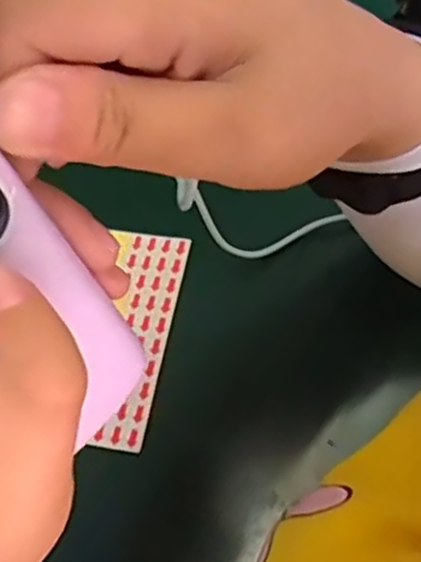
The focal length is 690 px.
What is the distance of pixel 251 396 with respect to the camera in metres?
0.490

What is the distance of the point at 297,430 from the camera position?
48.9 centimetres

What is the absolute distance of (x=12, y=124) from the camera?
0.469 ft

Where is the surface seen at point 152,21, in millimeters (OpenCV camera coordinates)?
(-12, -55, 141)

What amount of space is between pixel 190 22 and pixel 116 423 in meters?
0.277

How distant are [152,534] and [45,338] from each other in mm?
369

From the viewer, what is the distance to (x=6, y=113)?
0.465 ft

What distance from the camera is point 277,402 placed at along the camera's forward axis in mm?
489

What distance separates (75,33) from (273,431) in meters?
0.386

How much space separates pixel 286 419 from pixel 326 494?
0.602ft

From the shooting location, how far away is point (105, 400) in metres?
0.188

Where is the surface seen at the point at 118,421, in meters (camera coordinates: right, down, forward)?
(-0.047, 0.071, 0.383)

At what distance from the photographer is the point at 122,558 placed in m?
0.462

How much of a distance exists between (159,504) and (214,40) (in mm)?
389

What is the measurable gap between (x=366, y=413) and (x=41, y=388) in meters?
0.387

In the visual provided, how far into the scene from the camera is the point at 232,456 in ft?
1.605

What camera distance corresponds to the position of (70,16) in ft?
0.463

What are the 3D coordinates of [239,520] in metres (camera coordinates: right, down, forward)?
(0.021, 0.156, 0.487)
